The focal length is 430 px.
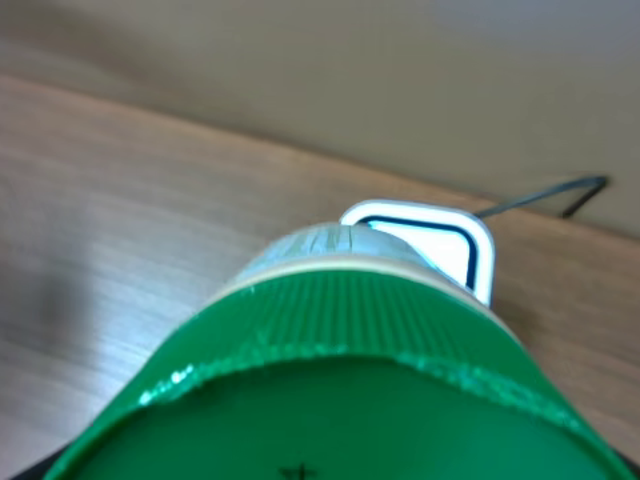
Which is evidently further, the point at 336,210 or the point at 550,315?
the point at 336,210

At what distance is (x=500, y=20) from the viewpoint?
23.2 cm

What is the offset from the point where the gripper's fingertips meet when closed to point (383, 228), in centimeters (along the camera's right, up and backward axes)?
(3.0, 4.1, -14.7)

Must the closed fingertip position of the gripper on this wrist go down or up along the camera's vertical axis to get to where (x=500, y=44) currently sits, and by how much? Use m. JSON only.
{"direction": "up", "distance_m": 0.148}

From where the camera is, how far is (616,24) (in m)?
0.209

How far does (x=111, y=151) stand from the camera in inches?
16.71

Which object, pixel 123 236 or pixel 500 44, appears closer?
pixel 500 44

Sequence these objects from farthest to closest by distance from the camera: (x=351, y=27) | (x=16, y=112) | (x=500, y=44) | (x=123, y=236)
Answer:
1. (x=16, y=112)
2. (x=123, y=236)
3. (x=351, y=27)
4. (x=500, y=44)

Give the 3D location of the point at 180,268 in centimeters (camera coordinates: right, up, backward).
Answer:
(-10.9, -2.3, -34.8)

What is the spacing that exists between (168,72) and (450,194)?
0.271m

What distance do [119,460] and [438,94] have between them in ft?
0.934

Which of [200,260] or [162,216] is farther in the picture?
[162,216]

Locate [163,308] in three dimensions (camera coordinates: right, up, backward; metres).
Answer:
(-0.117, -0.051, -0.331)

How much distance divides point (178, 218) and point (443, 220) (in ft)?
0.763

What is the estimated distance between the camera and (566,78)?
0.243 metres

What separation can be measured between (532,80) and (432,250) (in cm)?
12.4

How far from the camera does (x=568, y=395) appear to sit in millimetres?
267

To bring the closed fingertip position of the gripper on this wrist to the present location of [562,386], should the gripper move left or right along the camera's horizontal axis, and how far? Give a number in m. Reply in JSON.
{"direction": "right", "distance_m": 0.152}

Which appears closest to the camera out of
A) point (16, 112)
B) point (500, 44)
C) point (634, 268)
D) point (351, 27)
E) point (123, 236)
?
point (500, 44)

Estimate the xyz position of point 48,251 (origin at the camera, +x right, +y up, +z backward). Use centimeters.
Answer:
(-22.4, -0.9, -37.0)

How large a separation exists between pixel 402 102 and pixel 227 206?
169 millimetres

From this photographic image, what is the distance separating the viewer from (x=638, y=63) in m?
0.219

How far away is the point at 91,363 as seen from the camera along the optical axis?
31.4cm

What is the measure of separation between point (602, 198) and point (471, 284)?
6.25 inches

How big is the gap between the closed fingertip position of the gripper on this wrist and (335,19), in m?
0.253

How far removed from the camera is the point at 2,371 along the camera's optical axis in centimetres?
31.9

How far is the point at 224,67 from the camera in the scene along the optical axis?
358 mm
